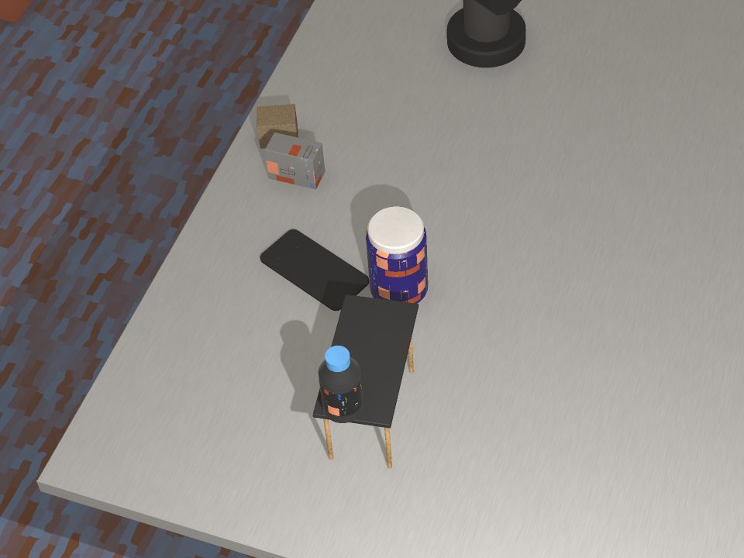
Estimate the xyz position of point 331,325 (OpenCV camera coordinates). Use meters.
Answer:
(-0.058, 0.066, 2.082)

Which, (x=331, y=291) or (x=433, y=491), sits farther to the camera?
(x=331, y=291)

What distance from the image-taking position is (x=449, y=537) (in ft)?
6.092

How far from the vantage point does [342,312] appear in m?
1.929

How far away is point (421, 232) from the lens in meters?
2.004

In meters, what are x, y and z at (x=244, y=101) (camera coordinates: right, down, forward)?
(-0.293, -0.409, 3.347)

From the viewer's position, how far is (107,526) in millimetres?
2657

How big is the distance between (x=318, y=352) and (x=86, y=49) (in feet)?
5.537

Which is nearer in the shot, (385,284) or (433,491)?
(433,491)

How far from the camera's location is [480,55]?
2.379 m

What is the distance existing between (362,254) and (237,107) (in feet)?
4.134

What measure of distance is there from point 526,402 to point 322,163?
0.524 metres

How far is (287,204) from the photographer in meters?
2.233

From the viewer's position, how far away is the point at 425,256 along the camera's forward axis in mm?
2038

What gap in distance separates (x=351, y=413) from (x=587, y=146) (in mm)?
703

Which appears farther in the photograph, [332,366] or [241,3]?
[241,3]

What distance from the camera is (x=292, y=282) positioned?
6.989ft
